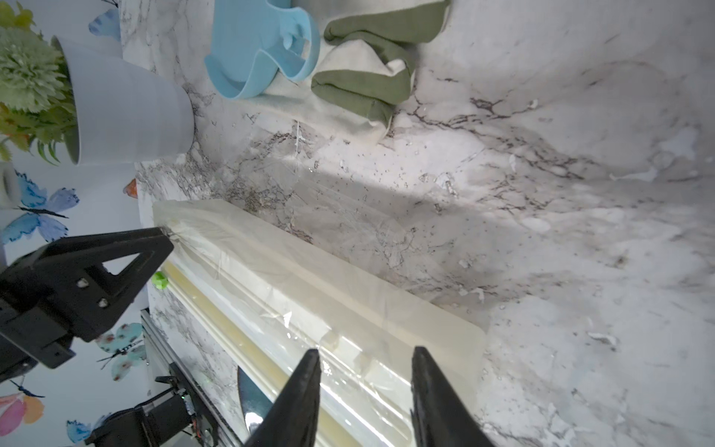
the plastic wrap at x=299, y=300 left-right relation to gripper = left
the plastic wrap forward offset from the gripper tips along the approach axis (cm) = 5.7
